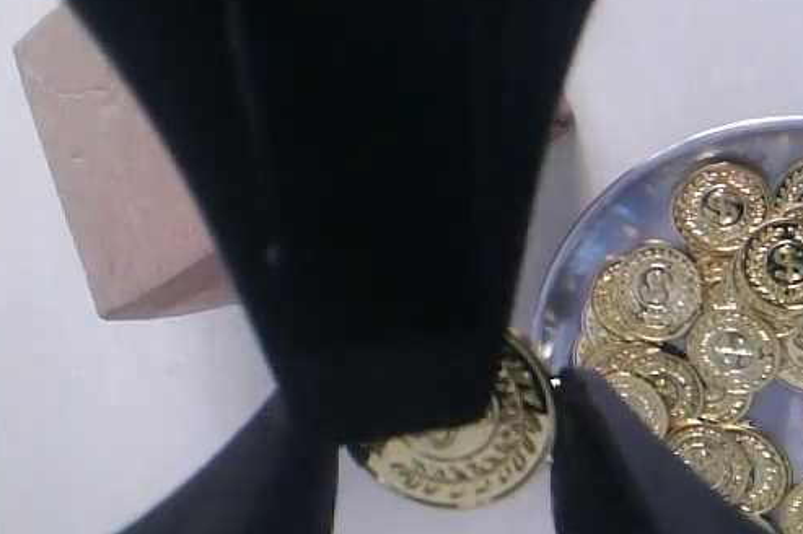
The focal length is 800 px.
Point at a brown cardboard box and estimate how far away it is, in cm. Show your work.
Location: (106, 184)
Endpoints: (36, 26), (173, 316)
Span in the image = sqrt((173 - 36)**2 + (316 - 26)**2) = 321 px
Physical span ~ 14.0 cm
Distance from the camera = focal length * physical span / span in the image = 800 * 14.0 / 321 = 34.9 cm
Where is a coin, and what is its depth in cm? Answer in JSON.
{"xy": [476, 456], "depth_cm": 12.0}
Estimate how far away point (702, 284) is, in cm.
31.8
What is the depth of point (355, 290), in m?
0.077
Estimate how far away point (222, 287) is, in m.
0.348
